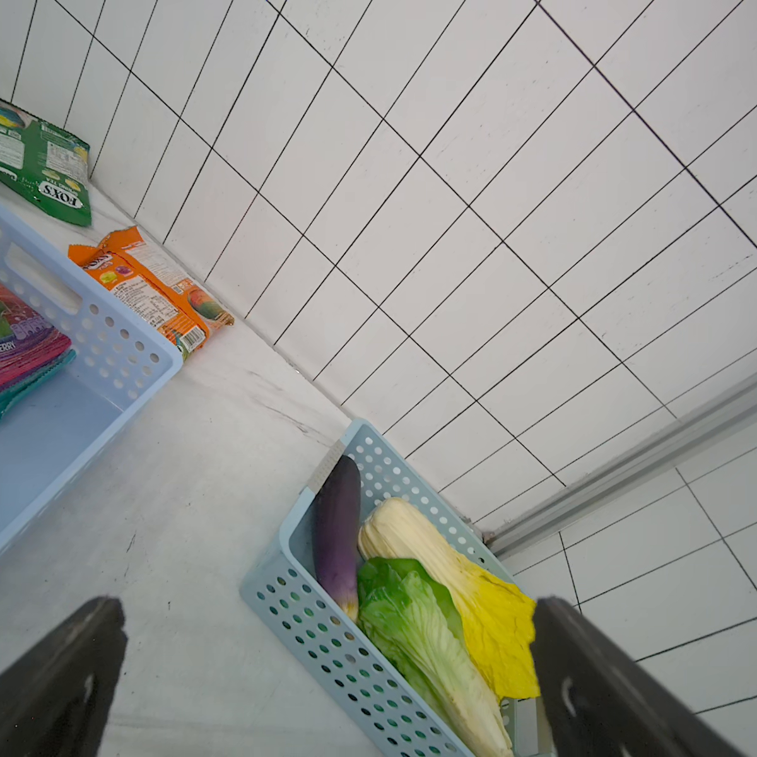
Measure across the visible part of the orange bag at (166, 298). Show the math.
Actual size ≈ 15.3 cm
Edges: (101, 241), (208, 335)
Size in pixels = sqrt((208 - 101)^2 + (335 - 241)^2) = 142 px
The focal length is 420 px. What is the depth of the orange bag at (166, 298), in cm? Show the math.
Depth = focal length * actual size / size in pixels = 420 * 15.3 / 142 = 45.3 cm
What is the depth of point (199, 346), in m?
0.48
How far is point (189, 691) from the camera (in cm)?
28.9
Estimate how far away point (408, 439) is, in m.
0.65
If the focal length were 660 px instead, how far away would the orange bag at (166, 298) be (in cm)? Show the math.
Depth = focal length * actual size / size in pixels = 660 * 15.3 / 142 = 71.1 cm
